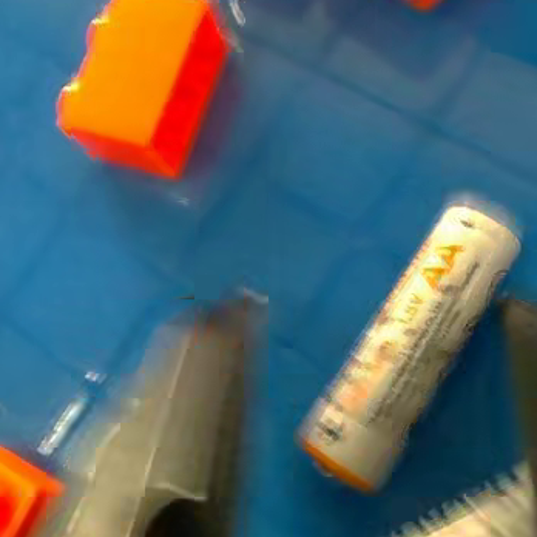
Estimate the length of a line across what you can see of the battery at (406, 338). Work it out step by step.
Physical size ≈ 1.6 cm
Opposite edges: (374, 318), (449, 364)
Size in pixels = √((449 - 374)² + (364 - 318)²) = 88 px
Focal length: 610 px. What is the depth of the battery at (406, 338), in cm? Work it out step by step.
Depth = focal length × physical size / size in pixels = 610 × 1.6 / 88 = 11.1 cm
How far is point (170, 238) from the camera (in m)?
0.131
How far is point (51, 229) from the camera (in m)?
0.135
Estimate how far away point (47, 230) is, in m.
0.135
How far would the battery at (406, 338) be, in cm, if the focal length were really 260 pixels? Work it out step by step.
Depth = focal length × physical size / size in pixels = 260 × 1.6 / 88 = 4.7 cm
